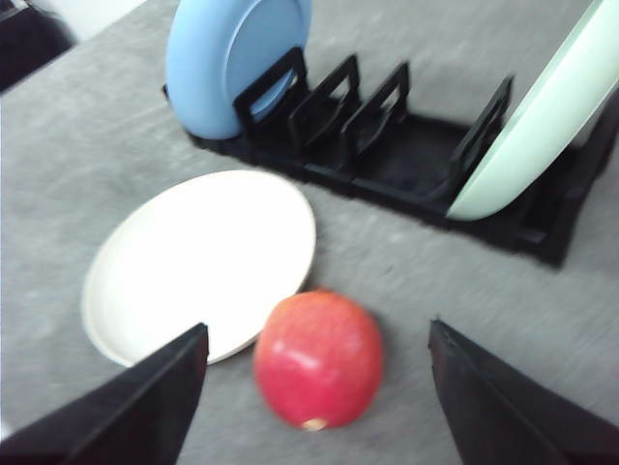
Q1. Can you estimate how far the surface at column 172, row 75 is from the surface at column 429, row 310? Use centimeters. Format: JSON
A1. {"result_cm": 27.5}

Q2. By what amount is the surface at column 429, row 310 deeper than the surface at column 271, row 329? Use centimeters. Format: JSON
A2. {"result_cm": 5.5}

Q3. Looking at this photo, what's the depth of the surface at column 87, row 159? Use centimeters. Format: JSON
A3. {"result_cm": 54.8}

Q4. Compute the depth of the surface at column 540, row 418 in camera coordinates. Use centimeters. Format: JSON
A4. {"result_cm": 7.6}

